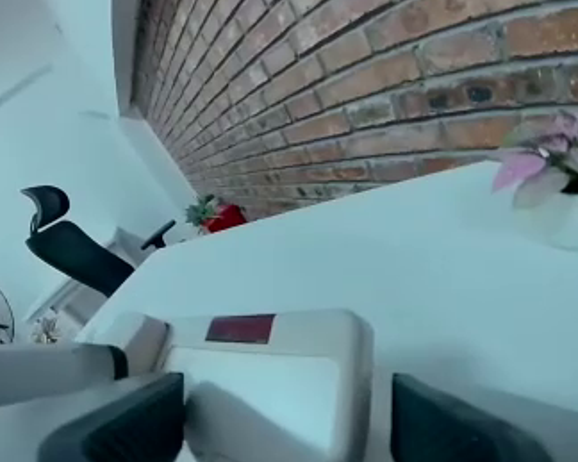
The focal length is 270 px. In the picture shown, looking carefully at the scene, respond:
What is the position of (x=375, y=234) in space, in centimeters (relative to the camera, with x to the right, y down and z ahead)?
(8.0, 0.3, 24.2)

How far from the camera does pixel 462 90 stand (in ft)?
1.013

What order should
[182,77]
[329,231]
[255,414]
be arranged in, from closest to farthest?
[255,414], [329,231], [182,77]

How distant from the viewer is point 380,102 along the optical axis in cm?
42.4

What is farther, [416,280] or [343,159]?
[343,159]

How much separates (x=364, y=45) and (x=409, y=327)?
416 millimetres

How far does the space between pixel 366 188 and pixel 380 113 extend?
0.620 ft

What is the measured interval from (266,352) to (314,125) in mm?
572

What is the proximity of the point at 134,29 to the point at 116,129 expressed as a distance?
1193 millimetres

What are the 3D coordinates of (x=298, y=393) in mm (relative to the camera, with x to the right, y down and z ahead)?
(3, 52, 78)

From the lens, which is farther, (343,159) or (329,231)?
(343,159)

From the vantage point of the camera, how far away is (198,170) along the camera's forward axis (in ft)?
5.128

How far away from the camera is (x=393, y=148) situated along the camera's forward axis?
1.532 ft

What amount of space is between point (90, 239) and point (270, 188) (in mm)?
960

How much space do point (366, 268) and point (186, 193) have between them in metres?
2.040

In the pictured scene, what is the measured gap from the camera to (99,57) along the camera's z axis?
1086 millimetres

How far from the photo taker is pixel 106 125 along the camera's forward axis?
1.744 meters

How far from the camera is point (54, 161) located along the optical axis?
63.32 inches

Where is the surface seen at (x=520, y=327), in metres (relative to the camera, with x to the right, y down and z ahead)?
(0.118, 0.048, 0.109)

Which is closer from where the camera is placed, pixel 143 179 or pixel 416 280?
pixel 416 280

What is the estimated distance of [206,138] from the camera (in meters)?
1.126

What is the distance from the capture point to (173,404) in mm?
81

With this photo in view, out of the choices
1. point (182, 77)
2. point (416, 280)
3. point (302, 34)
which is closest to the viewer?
point (416, 280)
